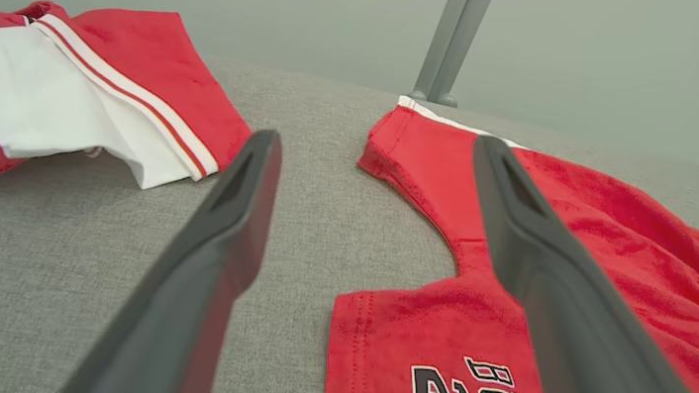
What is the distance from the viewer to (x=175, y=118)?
284 mm

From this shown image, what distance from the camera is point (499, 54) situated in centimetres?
79.6

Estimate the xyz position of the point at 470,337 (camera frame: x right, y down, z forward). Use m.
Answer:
(0.059, 0.067, 0.234)

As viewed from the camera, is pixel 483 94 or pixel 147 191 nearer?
pixel 147 191

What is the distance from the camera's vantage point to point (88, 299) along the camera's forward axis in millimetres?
207

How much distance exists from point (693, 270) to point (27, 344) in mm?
368

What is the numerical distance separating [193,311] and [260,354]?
14.7 cm

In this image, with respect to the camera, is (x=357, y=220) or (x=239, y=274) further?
(x=357, y=220)

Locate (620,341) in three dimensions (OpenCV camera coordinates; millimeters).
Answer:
(37, 20, 66)

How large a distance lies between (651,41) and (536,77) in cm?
20.8

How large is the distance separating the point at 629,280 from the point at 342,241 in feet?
0.567

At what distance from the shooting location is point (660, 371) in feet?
0.205

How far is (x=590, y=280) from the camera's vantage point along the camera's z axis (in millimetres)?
75

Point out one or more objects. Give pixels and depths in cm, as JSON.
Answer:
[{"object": "shorts", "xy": [670, 277], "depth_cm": 30.4}]

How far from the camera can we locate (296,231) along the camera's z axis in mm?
270

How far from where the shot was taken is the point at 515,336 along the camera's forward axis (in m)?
0.244

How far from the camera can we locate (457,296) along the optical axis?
24.1 cm

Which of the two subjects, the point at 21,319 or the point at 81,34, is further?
the point at 81,34
